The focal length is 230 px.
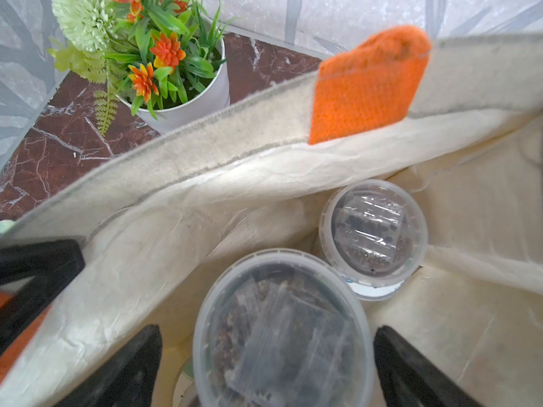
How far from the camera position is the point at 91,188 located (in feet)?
0.274

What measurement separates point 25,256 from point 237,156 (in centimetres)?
8.7

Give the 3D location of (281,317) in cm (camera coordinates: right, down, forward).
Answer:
(0.4, 4.2, 9.1)

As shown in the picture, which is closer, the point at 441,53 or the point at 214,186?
the point at 441,53

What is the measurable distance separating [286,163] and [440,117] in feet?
0.208

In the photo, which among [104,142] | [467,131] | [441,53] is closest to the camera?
[441,53]

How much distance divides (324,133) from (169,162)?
0.062 m

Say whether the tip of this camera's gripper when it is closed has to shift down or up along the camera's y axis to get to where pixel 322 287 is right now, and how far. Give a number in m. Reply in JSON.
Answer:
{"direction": "up", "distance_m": 0.020}

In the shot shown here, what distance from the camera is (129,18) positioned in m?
0.211

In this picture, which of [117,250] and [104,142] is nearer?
[117,250]

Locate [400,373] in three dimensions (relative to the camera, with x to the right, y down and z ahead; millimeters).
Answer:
(43, 53, 78)

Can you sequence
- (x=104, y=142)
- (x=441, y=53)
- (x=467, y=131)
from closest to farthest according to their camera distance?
(x=441, y=53) → (x=467, y=131) → (x=104, y=142)

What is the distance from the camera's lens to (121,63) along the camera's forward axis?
0.736 feet

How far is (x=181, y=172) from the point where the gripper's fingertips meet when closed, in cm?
7.3

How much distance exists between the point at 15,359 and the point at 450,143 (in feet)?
0.680

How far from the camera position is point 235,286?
93 millimetres

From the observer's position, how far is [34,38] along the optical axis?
39.1 centimetres

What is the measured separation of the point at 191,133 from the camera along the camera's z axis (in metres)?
0.080

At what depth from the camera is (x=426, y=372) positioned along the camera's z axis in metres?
0.068

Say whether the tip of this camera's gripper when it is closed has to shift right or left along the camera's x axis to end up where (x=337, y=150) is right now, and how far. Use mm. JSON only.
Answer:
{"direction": "right", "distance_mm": 32}

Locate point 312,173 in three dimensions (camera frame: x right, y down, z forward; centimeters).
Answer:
(2.1, -1.5, 12.0)

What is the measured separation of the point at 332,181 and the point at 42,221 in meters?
0.133

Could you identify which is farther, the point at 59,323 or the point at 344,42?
the point at 344,42

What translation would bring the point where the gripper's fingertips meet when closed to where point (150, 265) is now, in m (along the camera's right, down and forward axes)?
(-0.069, -0.017, 0.038)

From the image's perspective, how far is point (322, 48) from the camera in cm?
39.5

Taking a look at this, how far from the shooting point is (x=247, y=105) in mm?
78

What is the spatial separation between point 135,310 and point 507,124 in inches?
7.84
